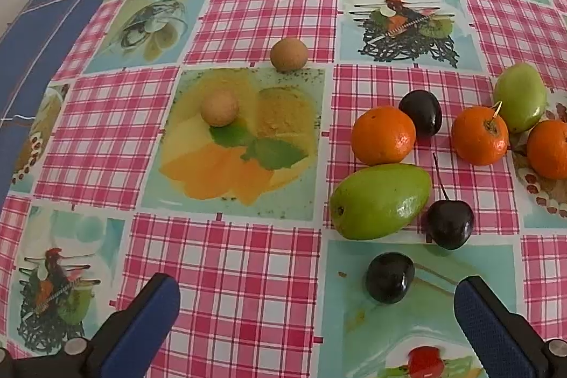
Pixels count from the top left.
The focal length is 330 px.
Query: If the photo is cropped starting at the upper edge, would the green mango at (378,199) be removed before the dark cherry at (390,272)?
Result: yes
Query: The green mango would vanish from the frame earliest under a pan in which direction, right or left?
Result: left
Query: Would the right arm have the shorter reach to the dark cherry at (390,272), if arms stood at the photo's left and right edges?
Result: yes
